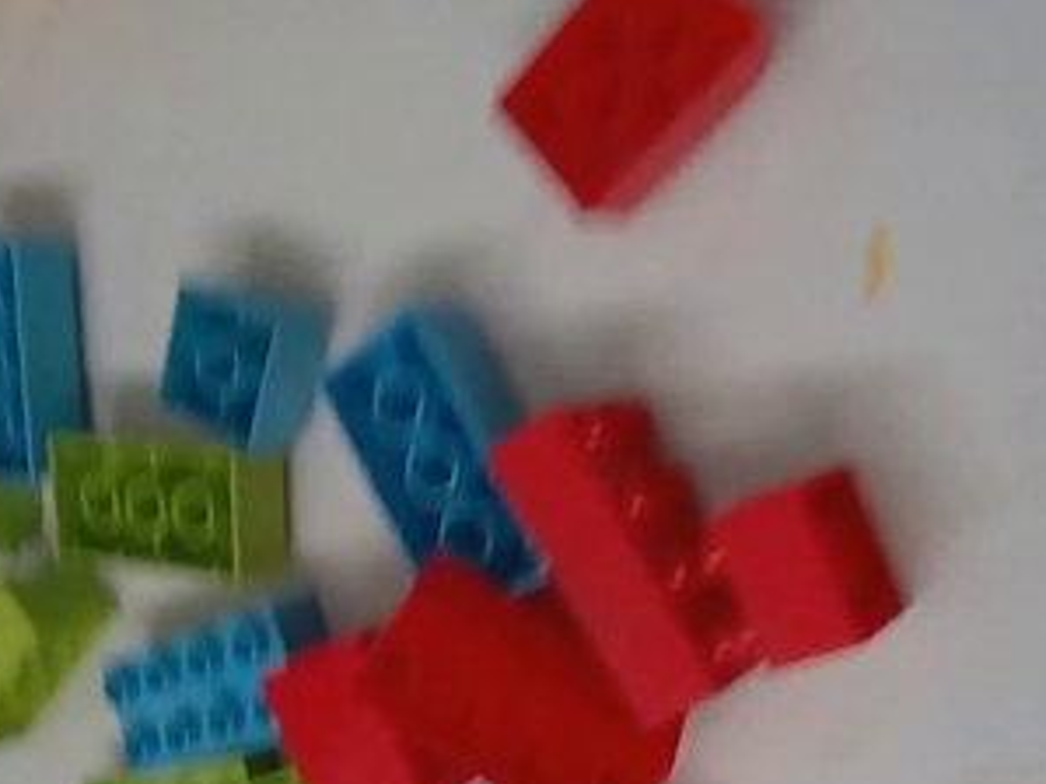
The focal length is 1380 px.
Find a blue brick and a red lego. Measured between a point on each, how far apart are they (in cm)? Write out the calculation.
Blue brick: pixel (421, 397), depth ≈ 29.2 cm
Red lego: pixel (662, 47), depth ≈ 25.1 cm
Difference in the image plane ≈ 7.4 cm
Depth difference = 29.2 - 25.1 = 4.1 cm
Distance = sqrt(difference in the image plane^2 + depth difference^2) = sqrt(7.4^2 + 4.1^2) = 8.5 cm
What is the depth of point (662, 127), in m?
0.252
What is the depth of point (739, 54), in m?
0.241
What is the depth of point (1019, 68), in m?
0.238
